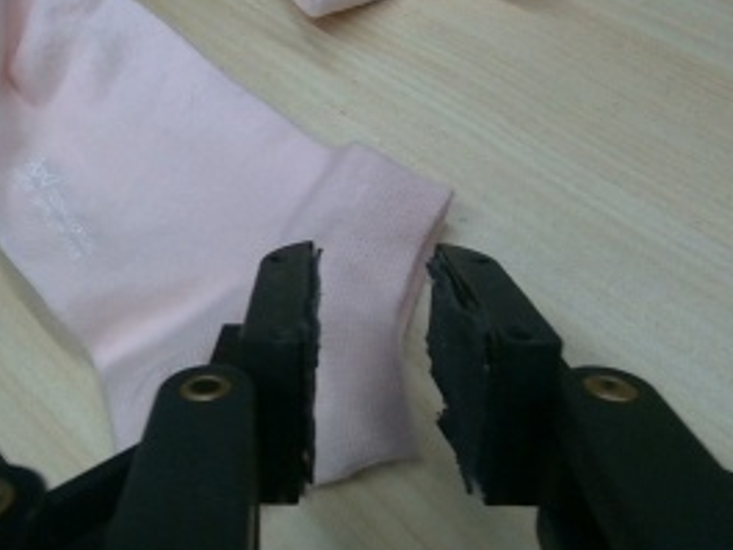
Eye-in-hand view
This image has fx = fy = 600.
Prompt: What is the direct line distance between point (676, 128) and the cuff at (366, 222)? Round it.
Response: 8 cm

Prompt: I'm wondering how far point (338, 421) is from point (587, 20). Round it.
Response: 13 cm

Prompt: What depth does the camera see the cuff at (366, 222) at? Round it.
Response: 13 cm

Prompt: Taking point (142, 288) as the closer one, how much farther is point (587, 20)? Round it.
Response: 3 cm

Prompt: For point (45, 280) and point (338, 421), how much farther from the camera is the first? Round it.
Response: 3 cm

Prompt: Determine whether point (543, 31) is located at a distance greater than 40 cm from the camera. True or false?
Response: false

